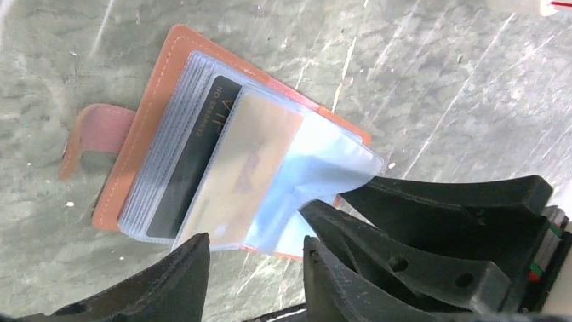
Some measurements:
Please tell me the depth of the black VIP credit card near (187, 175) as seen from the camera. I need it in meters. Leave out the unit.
0.18
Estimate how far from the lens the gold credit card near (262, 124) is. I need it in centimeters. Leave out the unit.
18
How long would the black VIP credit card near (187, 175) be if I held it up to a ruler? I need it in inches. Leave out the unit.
3
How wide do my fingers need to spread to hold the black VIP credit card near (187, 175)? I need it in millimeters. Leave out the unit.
14
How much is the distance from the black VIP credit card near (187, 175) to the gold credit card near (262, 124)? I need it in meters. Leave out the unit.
0.04
